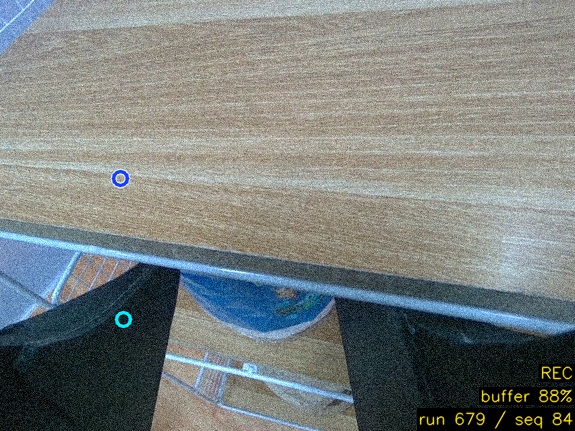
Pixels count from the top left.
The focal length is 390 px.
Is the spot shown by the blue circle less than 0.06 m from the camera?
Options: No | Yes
No

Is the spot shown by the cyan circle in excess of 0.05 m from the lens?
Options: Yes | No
Yes

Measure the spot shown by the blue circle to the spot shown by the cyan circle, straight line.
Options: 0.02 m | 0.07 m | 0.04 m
0.04 m

